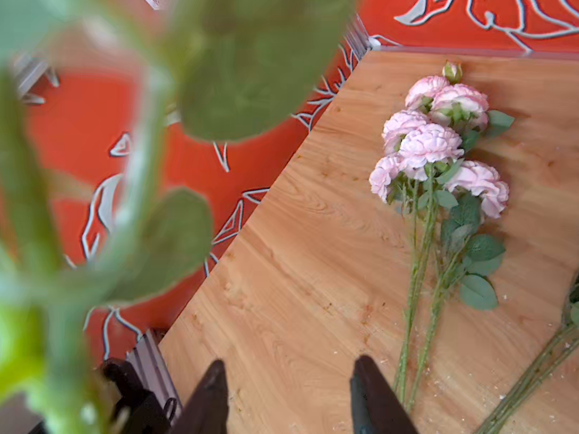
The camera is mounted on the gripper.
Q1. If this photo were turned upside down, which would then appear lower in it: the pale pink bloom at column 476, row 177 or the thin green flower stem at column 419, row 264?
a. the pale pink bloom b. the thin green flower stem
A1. a. the pale pink bloom

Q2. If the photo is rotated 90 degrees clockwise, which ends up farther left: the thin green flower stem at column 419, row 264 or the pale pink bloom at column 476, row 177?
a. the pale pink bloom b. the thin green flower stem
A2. b. the thin green flower stem

